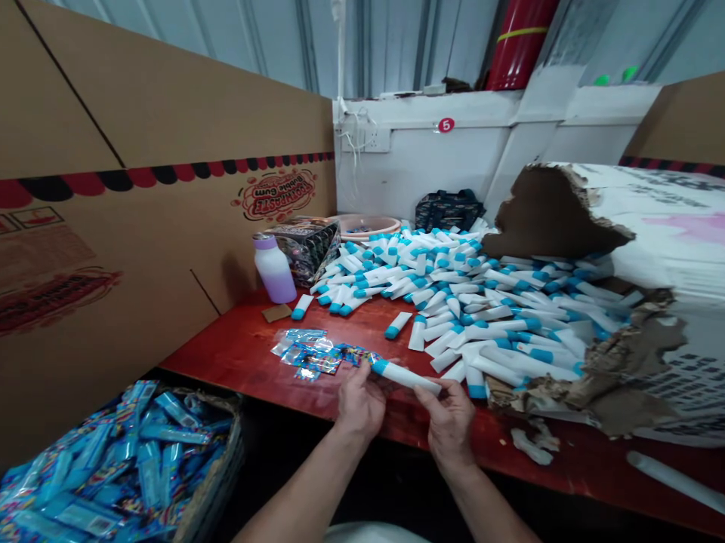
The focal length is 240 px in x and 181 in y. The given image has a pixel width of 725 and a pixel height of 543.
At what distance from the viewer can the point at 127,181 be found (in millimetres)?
348

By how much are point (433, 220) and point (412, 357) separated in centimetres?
61.0

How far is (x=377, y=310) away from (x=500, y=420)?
352 millimetres

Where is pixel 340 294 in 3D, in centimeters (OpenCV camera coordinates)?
(-5.9, 8.2, 62.9)

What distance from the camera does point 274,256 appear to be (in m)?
0.549

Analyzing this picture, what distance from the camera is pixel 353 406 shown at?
30.7 centimetres

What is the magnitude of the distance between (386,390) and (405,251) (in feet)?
1.623

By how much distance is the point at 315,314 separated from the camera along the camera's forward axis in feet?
1.971

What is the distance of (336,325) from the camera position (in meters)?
0.572

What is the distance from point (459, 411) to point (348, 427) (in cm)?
14.0

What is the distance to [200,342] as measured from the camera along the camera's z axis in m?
0.528

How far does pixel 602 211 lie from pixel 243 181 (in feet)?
2.098

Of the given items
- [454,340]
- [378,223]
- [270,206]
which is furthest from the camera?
[378,223]

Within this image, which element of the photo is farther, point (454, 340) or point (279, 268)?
point (279, 268)

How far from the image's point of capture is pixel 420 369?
463 mm

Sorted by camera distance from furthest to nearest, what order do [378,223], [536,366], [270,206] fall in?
[378,223] → [270,206] → [536,366]

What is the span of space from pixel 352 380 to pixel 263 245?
393 millimetres

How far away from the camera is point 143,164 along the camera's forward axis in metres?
0.357

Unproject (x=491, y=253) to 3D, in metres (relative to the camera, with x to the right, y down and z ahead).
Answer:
(0.403, -0.074, 0.742)

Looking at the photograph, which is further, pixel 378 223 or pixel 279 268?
pixel 378 223

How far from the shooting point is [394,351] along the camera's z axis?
0.494 m

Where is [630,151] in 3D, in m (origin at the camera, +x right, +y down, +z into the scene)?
(0.731, -0.434, 0.644)

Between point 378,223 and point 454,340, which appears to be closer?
point 454,340
